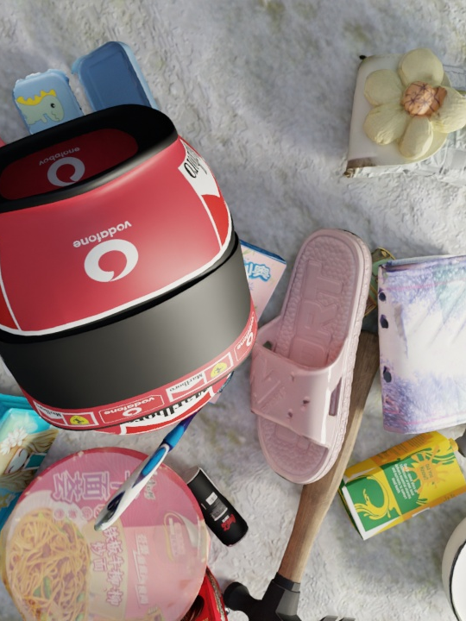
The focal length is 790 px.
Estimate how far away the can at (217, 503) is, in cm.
77.4
